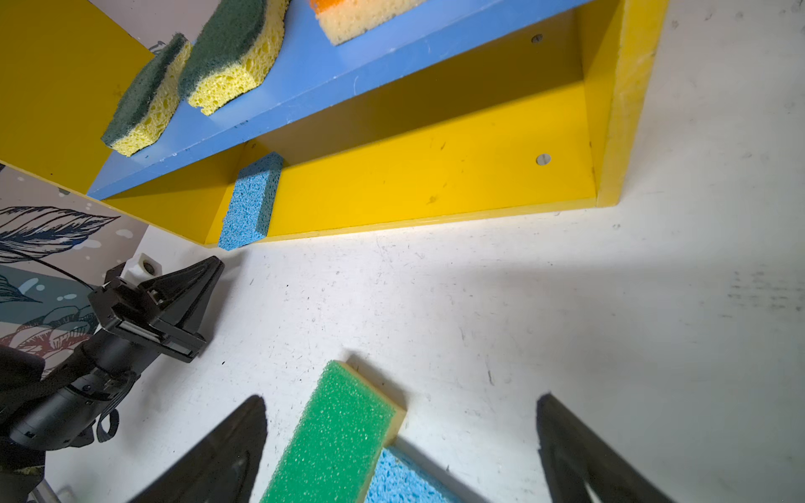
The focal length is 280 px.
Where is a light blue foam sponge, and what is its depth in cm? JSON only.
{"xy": [247, 219], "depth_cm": 35.6}
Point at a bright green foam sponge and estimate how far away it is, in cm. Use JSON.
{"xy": [350, 421], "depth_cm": 19.6}
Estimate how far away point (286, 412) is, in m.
0.250
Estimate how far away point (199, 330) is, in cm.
36.5
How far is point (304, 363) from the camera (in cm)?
26.2
